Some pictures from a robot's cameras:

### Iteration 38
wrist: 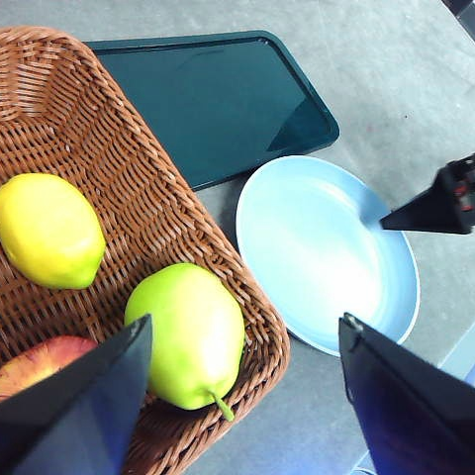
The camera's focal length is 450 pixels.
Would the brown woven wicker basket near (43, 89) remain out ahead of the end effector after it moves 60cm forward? no

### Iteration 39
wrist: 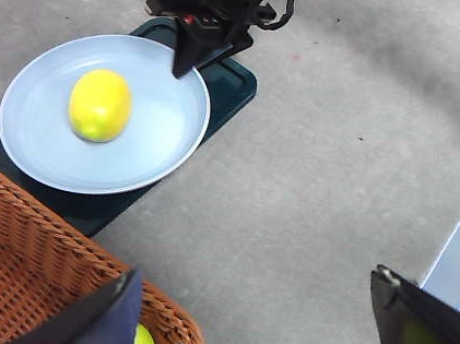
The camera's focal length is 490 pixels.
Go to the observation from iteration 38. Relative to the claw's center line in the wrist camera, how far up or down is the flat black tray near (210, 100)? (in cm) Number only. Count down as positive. -4.3
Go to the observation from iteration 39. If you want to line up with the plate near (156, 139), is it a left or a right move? left
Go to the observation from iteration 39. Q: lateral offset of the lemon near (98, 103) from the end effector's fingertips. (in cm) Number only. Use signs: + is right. -15.2
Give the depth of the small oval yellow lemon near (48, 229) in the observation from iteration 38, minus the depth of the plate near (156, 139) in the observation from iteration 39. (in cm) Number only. -25.4
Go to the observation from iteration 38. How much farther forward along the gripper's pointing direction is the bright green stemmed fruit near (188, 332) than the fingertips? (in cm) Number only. 10.8
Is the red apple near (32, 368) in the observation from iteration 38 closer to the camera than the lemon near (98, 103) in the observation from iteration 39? yes
